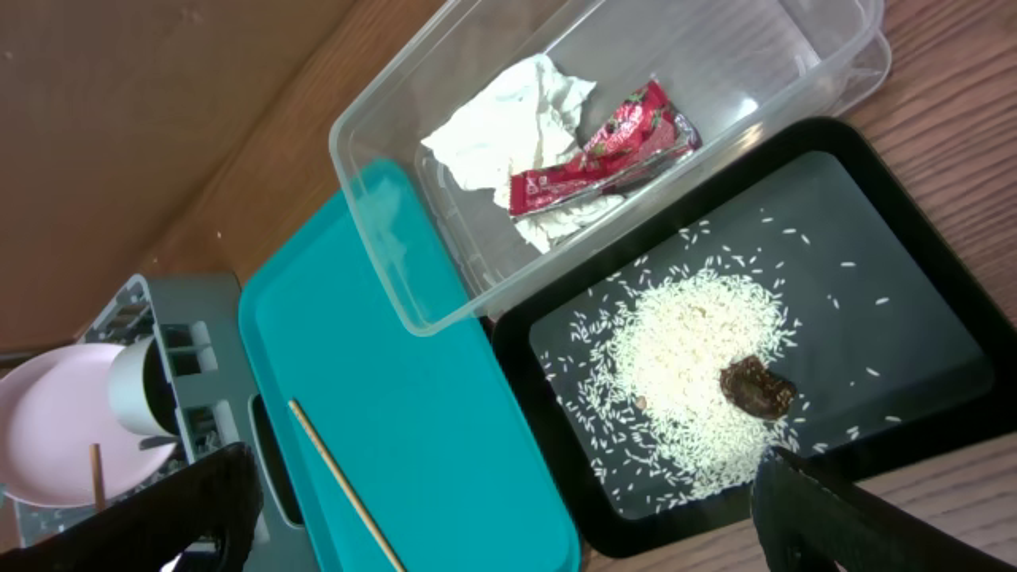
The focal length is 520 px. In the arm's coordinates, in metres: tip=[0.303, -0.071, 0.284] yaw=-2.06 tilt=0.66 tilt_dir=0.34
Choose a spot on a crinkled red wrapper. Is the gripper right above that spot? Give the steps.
Crinkled red wrapper: at (647, 132)
Where the gripper would land: (718, 338)
Offset right in the picture ≈ -0.045 m
Offset up in the picture ≈ 0.139 m
Picture right, in the arm's axes = (cos(yaw), sin(yaw)) = (cos(-2.06), sin(-2.06)) = (-0.470, -0.883)
Picture up, in the arm's axes = (-sin(yaw), cos(yaw)) = (0.883, -0.470)
Move = offset right * picture right + offset up * picture up = -0.045 * (-0.470, -0.883) + 0.139 * (0.883, -0.470) = (0.144, -0.026) m
Goal = tip + move = (0.303, -0.071) + (0.144, -0.026) = (0.447, -0.097) m
Length of the move = sqrt(0.144^2 + (-0.026)^2) = 0.146 m
Lined up (within 0.02 m)? 0.146 >= 0.02, so no
